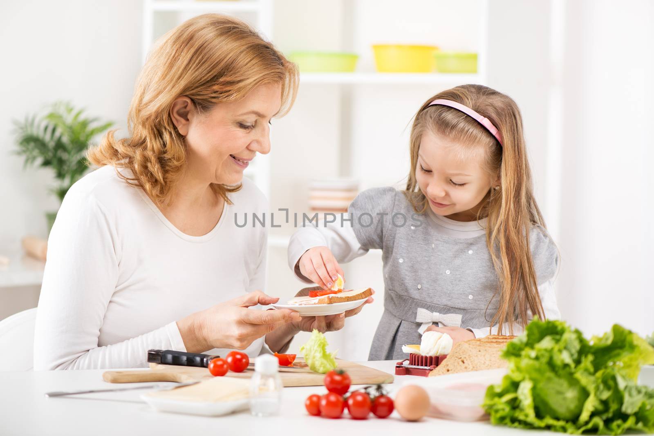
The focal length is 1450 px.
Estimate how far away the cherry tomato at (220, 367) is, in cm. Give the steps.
Edge pixels: (208, 367), (228, 367)
Actual span ≈ 3.1 cm
Span in the image = 228 - 208 = 20 px
Distance = focal length * actual span / span in the image = 1450 * 3.1 / 20 = 224.8 cm
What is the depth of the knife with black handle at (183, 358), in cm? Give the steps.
Edge pixels: (147, 352), (218, 357)
Actual span ≈ 11.0 cm
Span in the image = sqrt((218 - 147)^2 + (357 - 352)^2) = 71 px
Distance = focal length * actual span / span in the image = 1450 * 11.0 / 71 = 224.6 cm
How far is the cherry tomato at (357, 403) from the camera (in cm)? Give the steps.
Edge pixels: (358, 390), (358, 419)
Actual span ≈ 4.0 cm
Span in the image = 419 - 390 = 29 px
Distance = focal length * actual span / span in the image = 1450 * 4.0 / 29 = 200.0 cm
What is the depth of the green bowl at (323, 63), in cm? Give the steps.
Edge pixels: (288, 57), (358, 57)
Actual span ≈ 18.0 cm
Span in the image = 358 - 288 = 70 px
Distance = focal length * actual span / span in the image = 1450 * 18.0 / 70 = 372.9 cm
